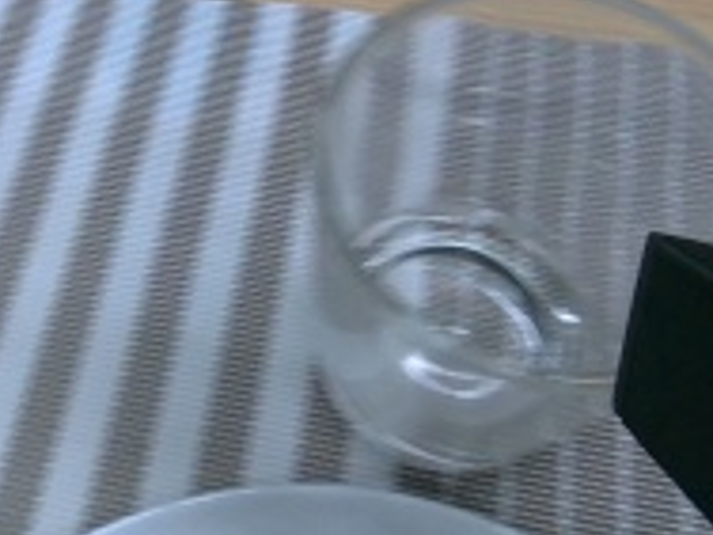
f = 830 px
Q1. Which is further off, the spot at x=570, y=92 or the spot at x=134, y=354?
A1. The spot at x=134, y=354.

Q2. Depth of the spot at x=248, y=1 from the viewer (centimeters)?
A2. 25.1 cm.

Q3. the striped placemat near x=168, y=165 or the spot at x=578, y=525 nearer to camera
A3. The spot at x=578, y=525.

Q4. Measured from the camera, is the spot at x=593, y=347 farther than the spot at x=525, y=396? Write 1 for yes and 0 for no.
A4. 1

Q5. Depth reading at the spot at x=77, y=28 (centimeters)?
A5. 24.2 cm.

